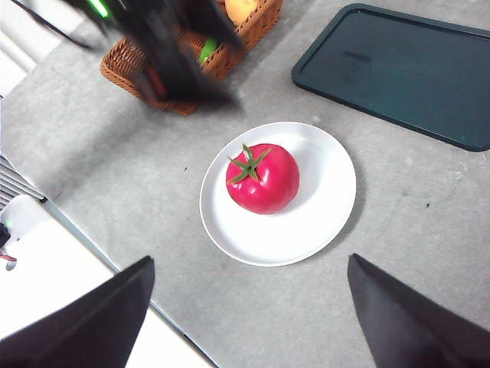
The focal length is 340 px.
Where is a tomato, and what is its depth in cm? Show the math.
Location: (262, 175)
Edges: (226, 179), (298, 179)
Apparent size = 298 - 226 = 72 px
Real size: about 7.8 cm
Distance from the camera = focal length * real size / apparent size = 340 * 7.8 / 72 = 36.8 cm
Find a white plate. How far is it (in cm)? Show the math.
Location: (281, 238)
Edges: (206, 230), (349, 158)
Apparent size = sqrt((349 - 206)^2 + (230 - 158)^2) = 160 px
Real size: about 18.3 cm
Distance from the camera = focal length * real size / apparent size = 340 * 18.3 / 160 = 38.9 cm
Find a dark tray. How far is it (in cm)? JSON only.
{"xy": [414, 72], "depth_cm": 42.7}
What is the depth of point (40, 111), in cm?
63.7
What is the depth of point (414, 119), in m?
0.398
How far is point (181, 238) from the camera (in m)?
0.424
